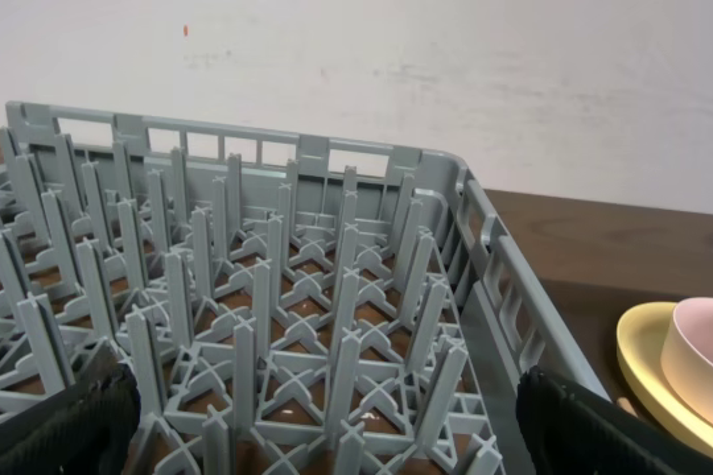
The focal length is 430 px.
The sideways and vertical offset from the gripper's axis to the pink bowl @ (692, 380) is 0.26 meters to the right and 0.15 meters down.
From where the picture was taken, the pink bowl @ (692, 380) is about 0.30 meters away.
